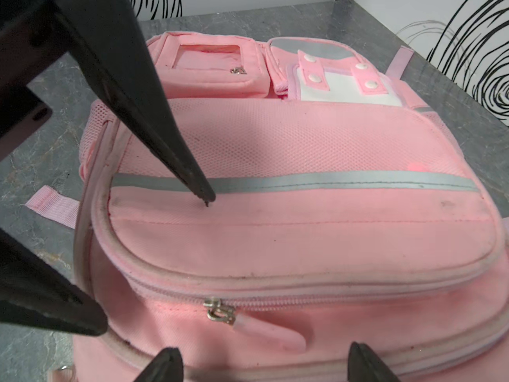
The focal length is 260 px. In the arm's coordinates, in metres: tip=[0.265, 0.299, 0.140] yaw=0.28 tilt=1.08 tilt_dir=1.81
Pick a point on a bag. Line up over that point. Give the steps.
Bag: pixel (349, 242)
Spot straight below the gripper: (257, 362)
Error right in the picture ≈ 0.043 m
Error up in the picture ≈ 0.047 m
Picture right, in the arm's axes = (cos(yaw), sin(yaw)) = (cos(0.28), sin(0.28)) = (0.961, 0.276)
Picture up, in the arm's axes = (-sin(yaw), cos(yaw)) = (-0.276, 0.961)
Move = error right × picture right + error up × picture up = 0.043 × (0.961, 0.276) + 0.047 × (-0.276, 0.961) = (0.028, 0.057) m
Target = tip + move = (0.265, 0.299) + (0.028, 0.057) = (0.293, 0.356) m
Distance to move = √(0.028² + 0.057²) = 0.064 m
Lined up already (within 0.02 m)? 0.064 ≥ 0.02, so no
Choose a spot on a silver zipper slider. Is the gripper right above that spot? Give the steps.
Silver zipper slider: pixel (221, 312)
Spot straight below the gripper: (257, 362)
Error right in the picture ≈ -0.016 m
Error up in the picture ≈ 0.016 m
Picture right, in the arm's axes = (cos(yaw), sin(yaw)) = (cos(0.28), sin(0.28)) = (0.961, 0.276)
Picture up, in the arm's axes = (-sin(yaw), cos(yaw)) = (-0.276, 0.961)
Move = error right × picture right + error up × picture up = -0.016 × (0.961, 0.276) + 0.016 × (-0.276, 0.961) = (-0.020, 0.011) m
Target = tip + move = (0.265, 0.299) + (-0.020, 0.011) = (0.245, 0.310) m
Distance to move = √((-0.020)² + 0.011²) = 0.023 m
Lined up (within 0.02 m)? 0.023 ≥ 0.02, so no
